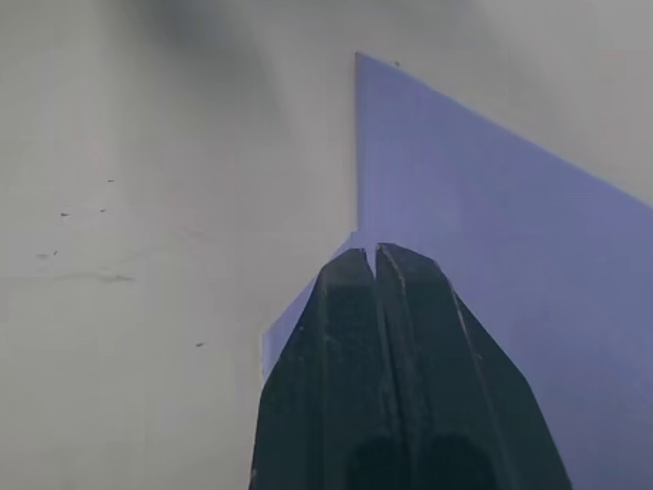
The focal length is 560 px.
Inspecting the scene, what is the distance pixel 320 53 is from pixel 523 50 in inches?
2.32

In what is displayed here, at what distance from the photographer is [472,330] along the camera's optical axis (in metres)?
0.071

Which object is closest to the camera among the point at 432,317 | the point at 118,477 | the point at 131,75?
the point at 432,317

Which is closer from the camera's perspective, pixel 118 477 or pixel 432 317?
pixel 432 317

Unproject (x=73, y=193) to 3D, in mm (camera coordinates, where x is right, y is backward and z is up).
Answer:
(-57, -124, 11)

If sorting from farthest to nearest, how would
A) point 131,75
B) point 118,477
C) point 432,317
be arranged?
1. point 131,75
2. point 118,477
3. point 432,317

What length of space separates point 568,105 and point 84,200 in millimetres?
124

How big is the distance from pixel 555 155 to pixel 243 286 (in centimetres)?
8.2

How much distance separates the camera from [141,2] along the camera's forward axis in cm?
15.0

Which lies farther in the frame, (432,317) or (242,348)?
(242,348)

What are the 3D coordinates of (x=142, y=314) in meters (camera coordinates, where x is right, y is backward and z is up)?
(-0.037, -0.114, -0.014)

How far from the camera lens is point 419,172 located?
0.124 m

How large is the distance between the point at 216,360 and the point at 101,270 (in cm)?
3.2

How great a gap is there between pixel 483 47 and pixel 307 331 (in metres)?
0.113

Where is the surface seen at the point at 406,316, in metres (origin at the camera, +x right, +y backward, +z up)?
(0.010, -0.070, -0.009)

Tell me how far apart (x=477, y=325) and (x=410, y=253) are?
0.017 metres

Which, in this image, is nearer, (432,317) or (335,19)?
(432,317)

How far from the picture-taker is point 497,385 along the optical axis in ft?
0.212

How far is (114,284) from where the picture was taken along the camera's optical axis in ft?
0.381

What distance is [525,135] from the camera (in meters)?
0.137

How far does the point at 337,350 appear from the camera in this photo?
0.066 metres

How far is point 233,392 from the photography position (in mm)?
106

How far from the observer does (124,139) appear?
13.0 cm
